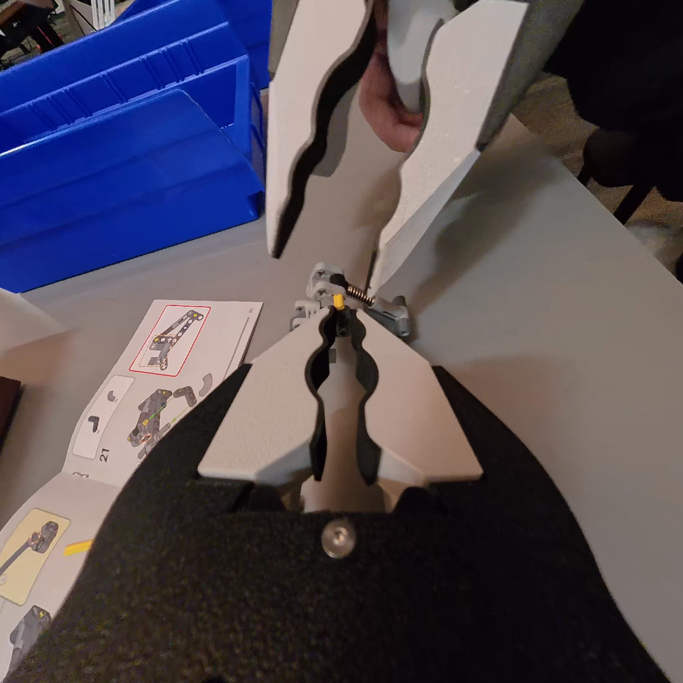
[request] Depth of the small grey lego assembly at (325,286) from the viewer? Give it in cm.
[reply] 13.6 centimetres.
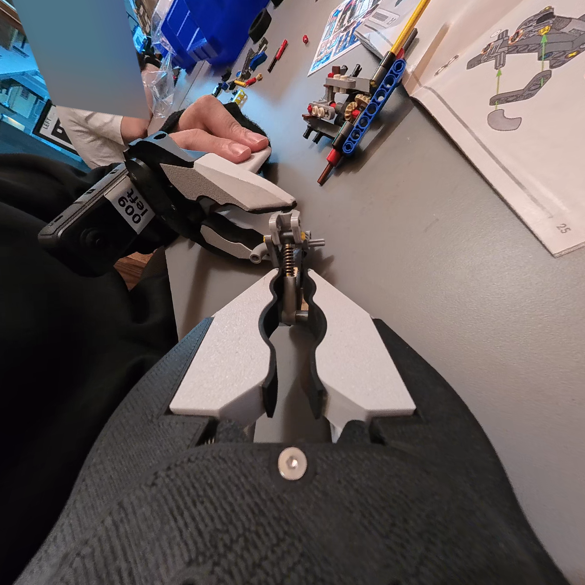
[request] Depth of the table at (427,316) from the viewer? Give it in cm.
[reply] 11.4 centimetres.
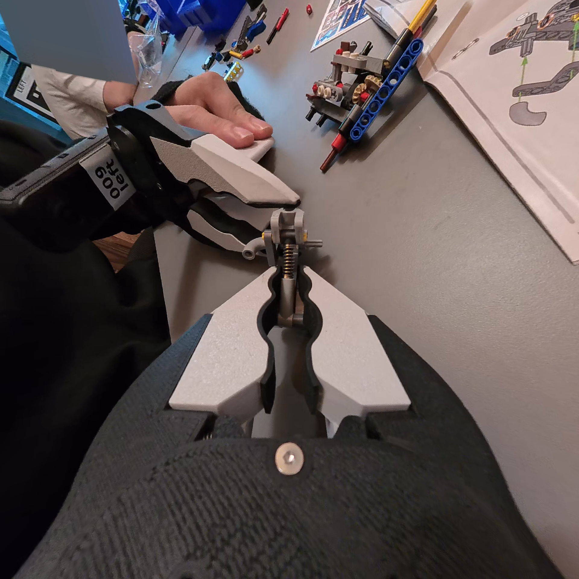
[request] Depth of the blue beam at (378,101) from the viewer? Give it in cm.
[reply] 14.6 centimetres.
